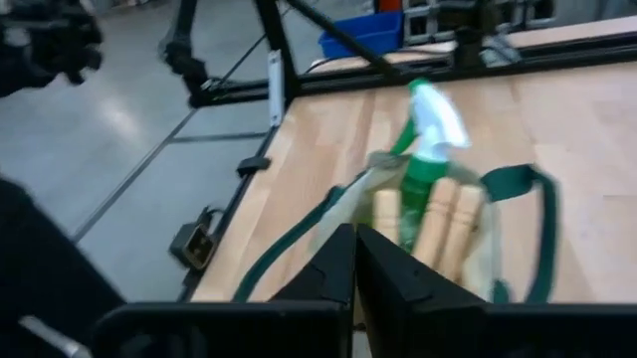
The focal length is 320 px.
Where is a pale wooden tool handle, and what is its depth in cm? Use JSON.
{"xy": [385, 197], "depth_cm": 23.7}
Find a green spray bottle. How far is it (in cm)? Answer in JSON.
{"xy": [434, 124], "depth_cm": 24.7}
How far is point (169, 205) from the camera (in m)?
2.08
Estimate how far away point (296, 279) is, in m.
0.07
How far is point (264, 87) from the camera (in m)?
0.79
